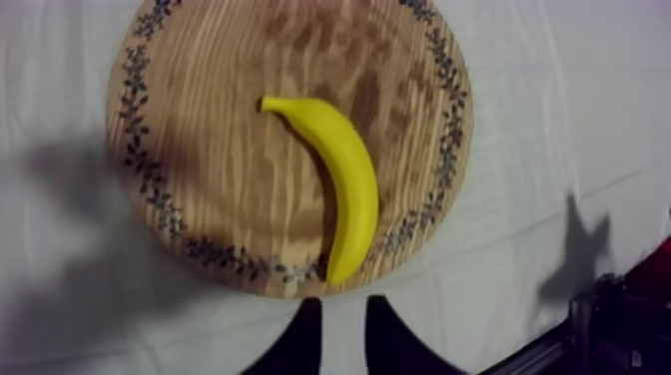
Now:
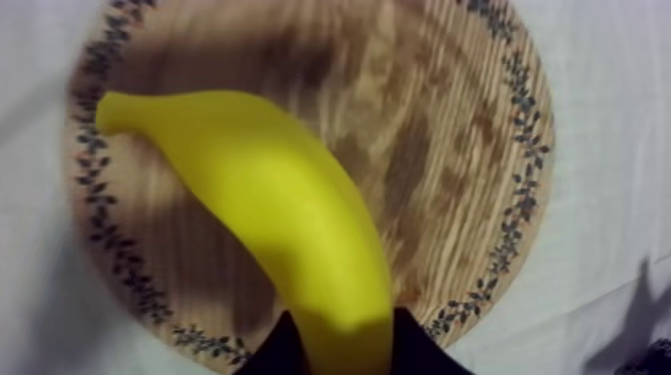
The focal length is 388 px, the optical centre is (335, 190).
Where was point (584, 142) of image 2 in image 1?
[496, 91]
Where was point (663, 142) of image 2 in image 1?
[567, 94]
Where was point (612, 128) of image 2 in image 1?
[518, 81]
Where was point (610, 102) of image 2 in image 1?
[514, 62]
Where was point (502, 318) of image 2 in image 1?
[452, 240]
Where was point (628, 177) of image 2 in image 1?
[540, 121]
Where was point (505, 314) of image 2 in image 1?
[454, 236]
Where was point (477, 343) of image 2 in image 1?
[435, 264]
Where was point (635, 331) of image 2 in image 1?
[578, 262]
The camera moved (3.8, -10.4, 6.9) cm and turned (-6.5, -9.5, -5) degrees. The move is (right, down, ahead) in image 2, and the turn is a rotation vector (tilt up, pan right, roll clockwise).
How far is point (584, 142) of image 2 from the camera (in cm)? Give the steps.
Match in image 1: (496, 91)
Lens distortion: too large to triangulate
Estimated depth ≈ 32.6 cm
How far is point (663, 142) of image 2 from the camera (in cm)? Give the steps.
Match in image 1: (567, 94)
Lens distortion: too large to triangulate
Estimated depth ≈ 34.8 cm
